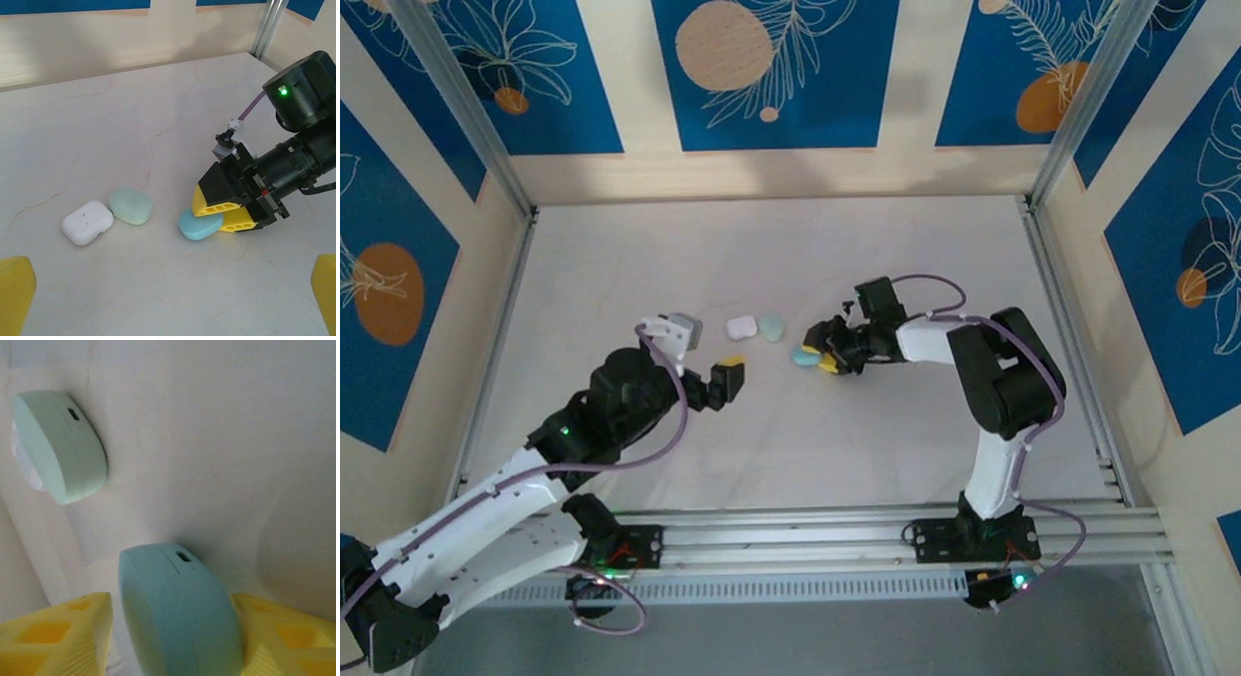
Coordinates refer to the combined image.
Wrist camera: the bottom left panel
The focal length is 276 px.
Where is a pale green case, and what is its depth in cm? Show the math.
Location: (60, 444)
Edge pixels: (29, 392), (82, 498)
Span in pixels = sqrt((82 - 29)**2 + (498 - 392)**2) = 119 px
Real span ~ 5.5 cm
Depth = focal length * real span / span in pixels = 276 * 5.5 / 119 = 12.8 cm
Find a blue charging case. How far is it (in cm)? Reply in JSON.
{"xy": [179, 613], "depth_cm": 6.9}
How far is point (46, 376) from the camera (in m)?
0.150
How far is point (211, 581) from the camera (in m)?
0.078
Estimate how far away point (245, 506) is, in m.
0.076
